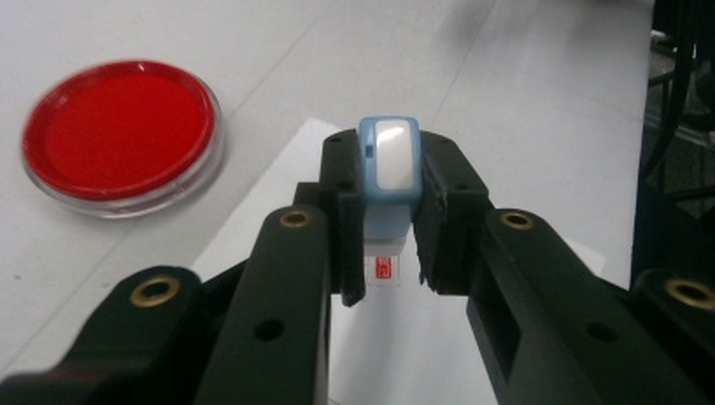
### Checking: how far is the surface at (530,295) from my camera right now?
61 millimetres

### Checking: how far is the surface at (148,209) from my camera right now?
159 millimetres

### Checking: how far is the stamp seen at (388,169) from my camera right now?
101 millimetres

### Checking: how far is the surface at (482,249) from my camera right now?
80 millimetres

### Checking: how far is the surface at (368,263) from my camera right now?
159 millimetres

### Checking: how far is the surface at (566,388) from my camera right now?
50 millimetres

